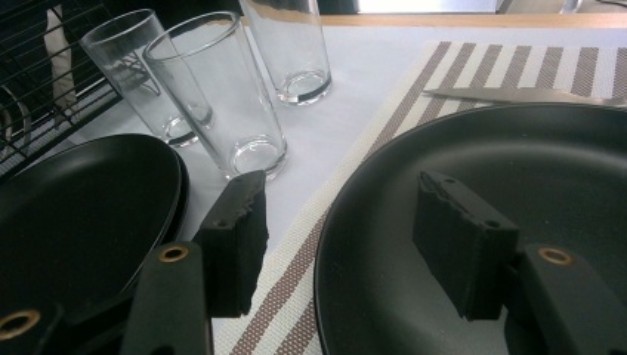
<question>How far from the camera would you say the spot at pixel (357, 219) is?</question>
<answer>178 mm</answer>
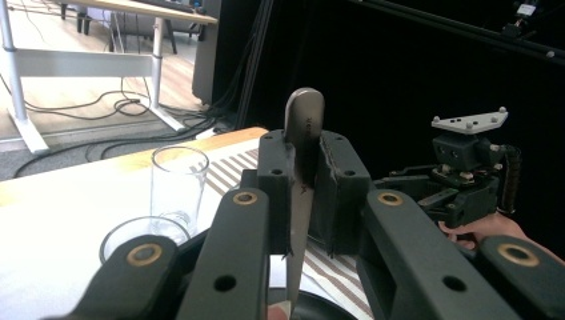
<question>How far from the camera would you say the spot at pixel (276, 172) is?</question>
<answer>86 mm</answer>
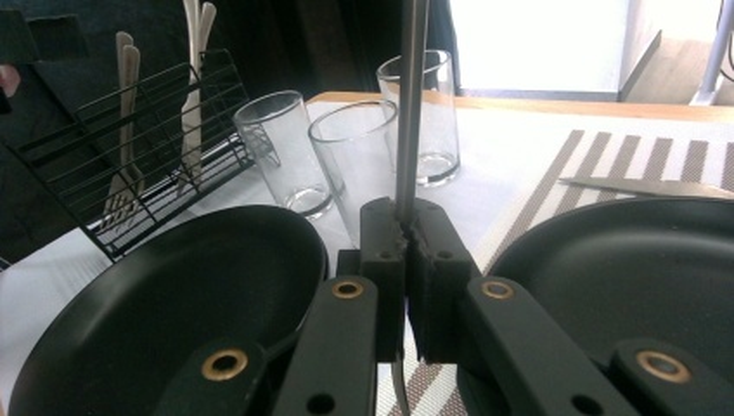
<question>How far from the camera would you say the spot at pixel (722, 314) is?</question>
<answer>188 mm</answer>
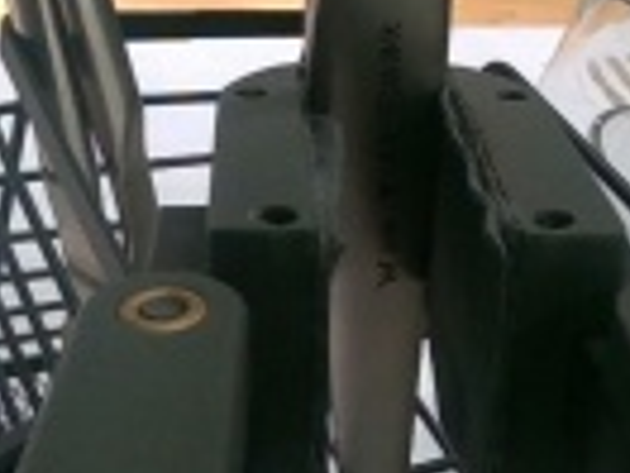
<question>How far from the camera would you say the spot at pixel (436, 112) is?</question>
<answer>106 mm</answer>
